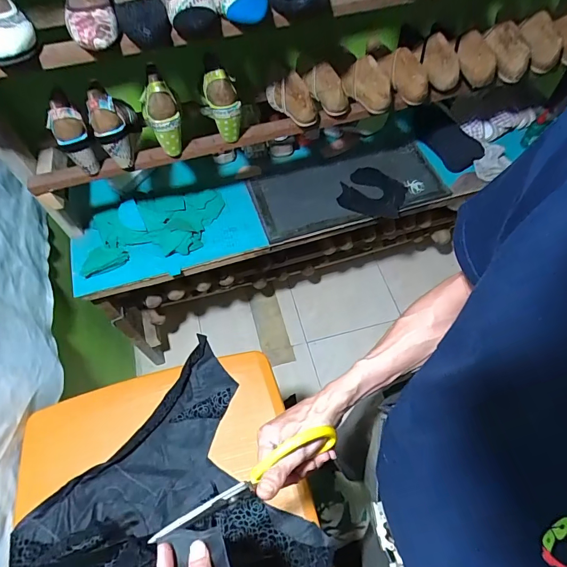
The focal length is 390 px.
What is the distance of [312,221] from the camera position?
1.08 metres

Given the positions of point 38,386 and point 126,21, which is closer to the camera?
point 126,21

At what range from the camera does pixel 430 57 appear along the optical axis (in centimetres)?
95.0

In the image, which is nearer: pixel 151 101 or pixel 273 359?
pixel 151 101

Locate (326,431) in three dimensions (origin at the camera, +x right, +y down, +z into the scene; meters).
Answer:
(0.047, 0.162, 0.424)

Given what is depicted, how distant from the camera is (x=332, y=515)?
1271 mm

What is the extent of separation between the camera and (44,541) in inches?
24.87

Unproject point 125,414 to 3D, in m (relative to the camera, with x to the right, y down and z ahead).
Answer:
(-0.307, 0.254, 0.754)

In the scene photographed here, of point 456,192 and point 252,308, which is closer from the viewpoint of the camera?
point 456,192

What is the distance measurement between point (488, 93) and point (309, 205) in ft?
2.40

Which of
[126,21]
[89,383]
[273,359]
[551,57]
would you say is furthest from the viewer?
[273,359]

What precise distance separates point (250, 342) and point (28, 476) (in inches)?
38.02

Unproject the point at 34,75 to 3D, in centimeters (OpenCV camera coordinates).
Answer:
(-42.1, -35.2, 65.5)

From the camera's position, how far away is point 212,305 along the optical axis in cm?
163.2

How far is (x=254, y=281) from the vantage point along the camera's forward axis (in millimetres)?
1452

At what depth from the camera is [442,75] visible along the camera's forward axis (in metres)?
0.92

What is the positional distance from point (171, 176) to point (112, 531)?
35.14 inches

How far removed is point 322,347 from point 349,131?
0.83 meters

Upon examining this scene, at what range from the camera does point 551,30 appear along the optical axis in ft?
3.19

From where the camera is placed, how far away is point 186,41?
26.83 inches

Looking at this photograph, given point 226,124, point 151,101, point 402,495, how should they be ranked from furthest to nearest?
point 226,124 > point 151,101 > point 402,495

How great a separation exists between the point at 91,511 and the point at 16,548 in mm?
118

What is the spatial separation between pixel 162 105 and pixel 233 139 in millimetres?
173
